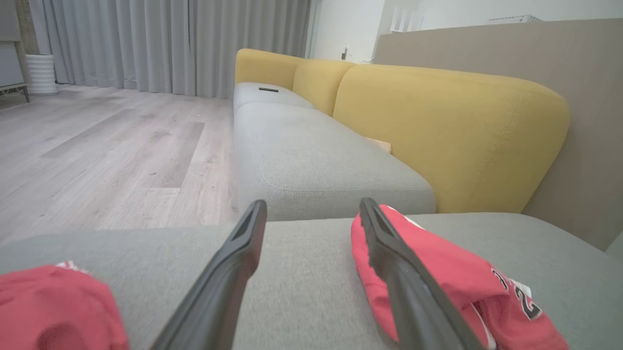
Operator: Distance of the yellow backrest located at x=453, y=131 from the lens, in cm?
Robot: It's roughly 73.3 centimeters from the lens.
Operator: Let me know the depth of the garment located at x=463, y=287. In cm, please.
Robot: The depth is 20.4 centimeters.
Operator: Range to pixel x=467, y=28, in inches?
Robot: Maybe 40.5 inches.
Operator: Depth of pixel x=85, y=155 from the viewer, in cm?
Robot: Depth: 124.4 centimeters.
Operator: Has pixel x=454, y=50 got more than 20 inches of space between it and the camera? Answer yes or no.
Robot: Yes
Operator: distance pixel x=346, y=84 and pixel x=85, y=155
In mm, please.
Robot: Best guess: 1531 millimeters.
